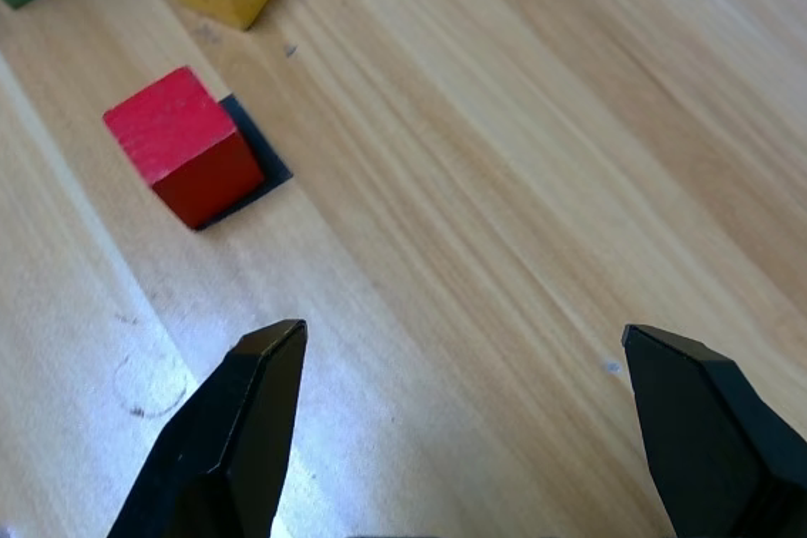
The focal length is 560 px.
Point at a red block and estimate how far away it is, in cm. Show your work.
Location: (190, 151)
Edge pixels: (142, 177), (228, 118)
Size in pixels = sqrt((228 - 142)^2 + (177 - 118)^2) = 104 px
Physical size ≈ 3.8 cm
Distance = focal length * physical size / size in pixels = 560 * 3.8 / 104 = 20.5 cm
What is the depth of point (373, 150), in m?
0.252
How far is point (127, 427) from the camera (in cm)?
21.7
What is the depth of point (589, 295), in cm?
23.0
